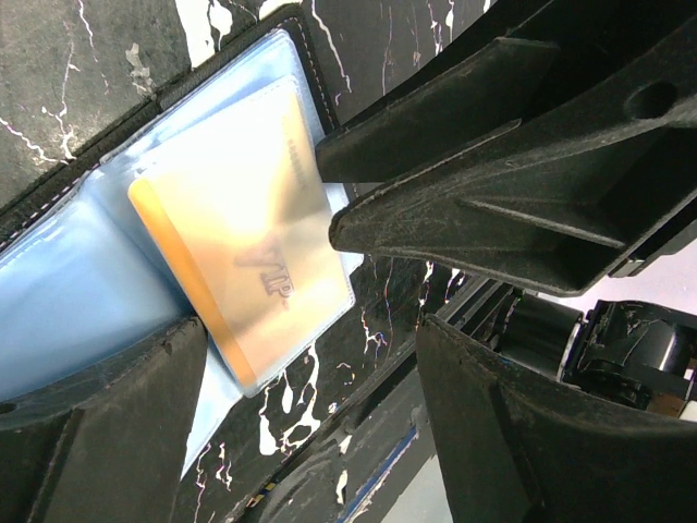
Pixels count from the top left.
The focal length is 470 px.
Quick one: depth of the glossy black-rimmed card holder at (4,327)?
A) 40 cm
B) 5 cm
C) 20 cm
D) 10 cm
-> D) 10 cm
What's the camera's distance to the surface at (15,206)?
A) 4 cm
B) 10 cm
C) 6 cm
D) 16 cm
-> B) 10 cm
Find the depth of the surface at (230,377).
A) 16 cm
B) 8 cm
C) 4 cm
-> A) 16 cm
What's the camera depth reading for the surface at (43,166)?
A) 6 cm
B) 16 cm
C) 27 cm
D) 10 cm
-> D) 10 cm
the depth at the surface at (156,87)?
A) 12 cm
B) 8 cm
-> A) 12 cm
